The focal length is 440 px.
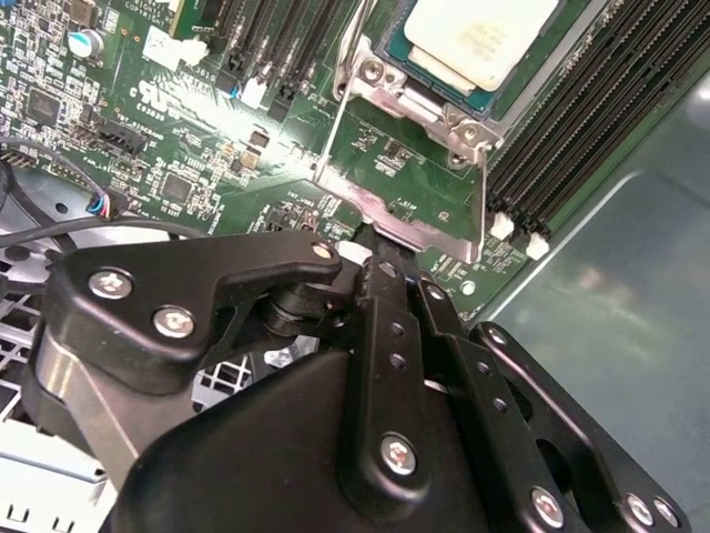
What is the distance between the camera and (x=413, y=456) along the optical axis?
64mm

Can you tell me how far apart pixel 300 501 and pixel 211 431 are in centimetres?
1.5

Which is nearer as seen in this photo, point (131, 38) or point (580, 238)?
point (131, 38)

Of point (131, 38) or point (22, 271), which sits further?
point (22, 271)

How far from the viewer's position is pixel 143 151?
0.19 meters

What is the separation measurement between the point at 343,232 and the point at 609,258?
0.11 m

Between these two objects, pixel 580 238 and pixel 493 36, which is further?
pixel 580 238

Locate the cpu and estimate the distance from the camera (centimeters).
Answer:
(479, 38), 15.6 centimeters

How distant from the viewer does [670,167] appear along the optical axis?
6.64 inches

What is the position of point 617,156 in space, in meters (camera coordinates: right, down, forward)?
(0.113, -0.046, 0.187)

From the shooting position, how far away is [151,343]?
0.06 meters

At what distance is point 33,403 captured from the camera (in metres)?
0.07

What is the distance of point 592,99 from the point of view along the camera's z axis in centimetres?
17.3

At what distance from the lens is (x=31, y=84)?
0.563ft

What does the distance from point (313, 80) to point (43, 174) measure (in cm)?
13.7

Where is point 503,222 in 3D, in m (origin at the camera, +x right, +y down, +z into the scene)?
(0.064, -0.018, 0.187)

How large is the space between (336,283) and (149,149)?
0.12 meters

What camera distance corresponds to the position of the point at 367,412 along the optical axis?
0.07 m

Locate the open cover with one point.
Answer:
(449, 239)
